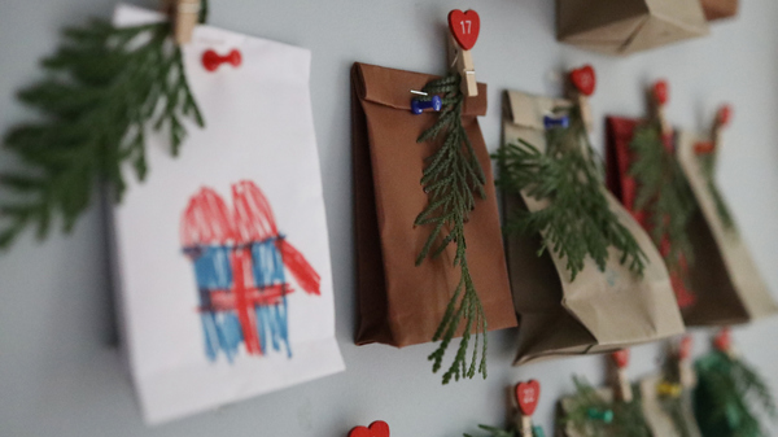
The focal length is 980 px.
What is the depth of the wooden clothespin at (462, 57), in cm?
47.4
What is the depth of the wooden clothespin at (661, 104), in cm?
62.4
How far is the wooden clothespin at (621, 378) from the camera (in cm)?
58.2
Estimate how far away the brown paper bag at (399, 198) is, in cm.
44.9
